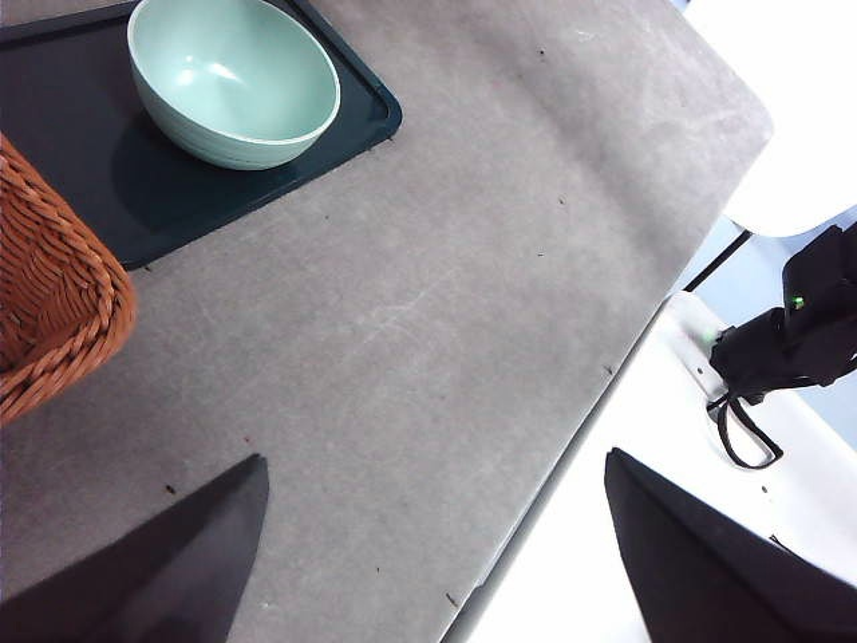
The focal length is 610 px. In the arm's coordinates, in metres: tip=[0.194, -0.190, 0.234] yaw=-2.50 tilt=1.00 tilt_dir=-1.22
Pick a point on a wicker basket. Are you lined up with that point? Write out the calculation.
Wicker basket: pixel (67, 294)
Where the gripper would land if lowered straight down: (257, 617)
Gap right in the picture ~ -0.110 m
Gap up in the picture ~ 0.116 m
Picture right, in the arm's axes = (cos(yaw), sin(yaw)) = (cos(-2.50), sin(-2.50)) = (-0.801, -0.598)
Picture up, in the arm's axes = (-sin(yaw), cos(yaw)) = (0.598, -0.801)
Move = gap right * picture right + gap up * picture up = -0.110 * (-0.801, -0.598) + 0.116 * (0.598, -0.801) = (0.157, -0.027) m
Target = tip + move = (0.194, -0.190) + (0.157, -0.027) = (0.351, -0.217) m
Length of the move = sqrt(0.157**2 + (-0.027)**2) = 0.159 m
Lined up (within 0.02 m)? 0.159 >= 0.02, so no
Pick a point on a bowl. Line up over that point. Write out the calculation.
Bowl: pixel (236, 81)
Where the gripper would land if lowered straight down: (257, 617)
Gap right in the picture ~ -0.070 m
Gap up in the picture ~ 0.323 m
Picture right, in the arm's axes = (cos(yaw), sin(yaw)) = (cos(-2.50), sin(-2.50)) = (-0.801, -0.598)
Picture up, in the arm's axes = (-sin(yaw), cos(yaw)) = (0.598, -0.801)
Move = gap right * picture right + gap up * picture up = -0.070 * (-0.801, -0.598) + 0.323 * (0.598, -0.801) = (0.249, -0.217) m
Target = tip + move = (0.194, -0.190) + (0.249, -0.217) = (0.443, -0.407) m
Length of the move = sqrt(0.249**2 + (-0.217)**2) = 0.330 m
Lined up to begin with (within 0.02 m)? 0.330 >= 0.02, so no
